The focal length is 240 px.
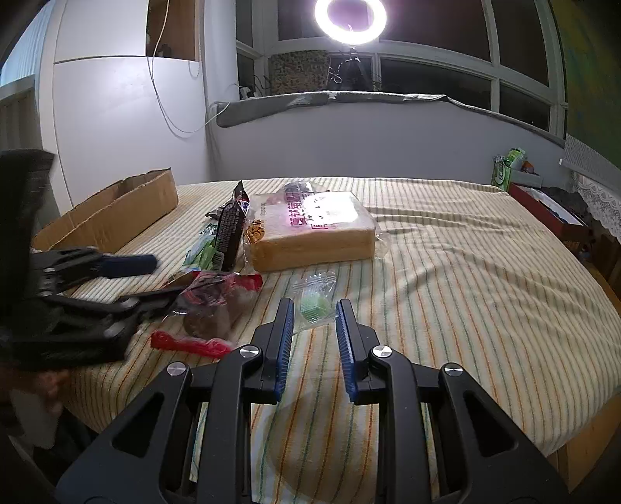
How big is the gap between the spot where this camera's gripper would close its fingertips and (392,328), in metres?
0.05

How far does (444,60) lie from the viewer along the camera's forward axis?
998 mm

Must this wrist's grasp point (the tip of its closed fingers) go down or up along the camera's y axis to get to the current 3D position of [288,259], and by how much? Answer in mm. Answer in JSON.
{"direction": "up", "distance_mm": 26}

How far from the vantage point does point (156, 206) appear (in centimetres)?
29.9

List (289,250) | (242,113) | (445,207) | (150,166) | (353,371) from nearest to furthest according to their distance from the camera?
1. (353,371)
2. (289,250)
3. (445,207)
4. (150,166)
5. (242,113)

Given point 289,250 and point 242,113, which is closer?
point 289,250

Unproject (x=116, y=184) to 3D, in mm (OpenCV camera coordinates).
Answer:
(-386, -121, 344)

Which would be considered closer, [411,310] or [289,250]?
[411,310]

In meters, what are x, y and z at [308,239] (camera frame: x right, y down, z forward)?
(-0.002, -0.005, 0.185)

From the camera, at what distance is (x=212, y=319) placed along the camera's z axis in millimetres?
128

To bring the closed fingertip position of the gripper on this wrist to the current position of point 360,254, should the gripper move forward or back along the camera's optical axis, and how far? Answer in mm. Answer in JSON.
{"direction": "forward", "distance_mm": 67}

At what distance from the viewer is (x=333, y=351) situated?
5.05 inches

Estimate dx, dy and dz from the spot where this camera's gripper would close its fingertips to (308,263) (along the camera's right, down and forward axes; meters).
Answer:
(-0.004, -0.022, 0.064)

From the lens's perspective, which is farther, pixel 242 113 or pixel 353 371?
pixel 242 113

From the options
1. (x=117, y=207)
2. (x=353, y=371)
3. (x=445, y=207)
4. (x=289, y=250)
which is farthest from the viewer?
(x=445, y=207)

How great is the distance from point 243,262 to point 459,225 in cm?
24.3

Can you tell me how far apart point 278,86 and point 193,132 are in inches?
31.37

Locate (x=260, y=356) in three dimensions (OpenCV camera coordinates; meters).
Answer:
(-0.018, 0.039, 0.076)

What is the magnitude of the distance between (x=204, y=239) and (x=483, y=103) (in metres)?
1.82

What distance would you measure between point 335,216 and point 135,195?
263 mm

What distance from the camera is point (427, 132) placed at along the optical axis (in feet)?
2.22

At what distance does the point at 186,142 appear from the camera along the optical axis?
66.6cm

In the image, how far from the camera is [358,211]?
21.2 cm

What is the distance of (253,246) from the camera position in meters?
0.18

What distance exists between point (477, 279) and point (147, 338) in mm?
258

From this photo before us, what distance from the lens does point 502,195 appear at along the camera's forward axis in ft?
1.04

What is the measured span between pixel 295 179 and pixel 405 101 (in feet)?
1.77
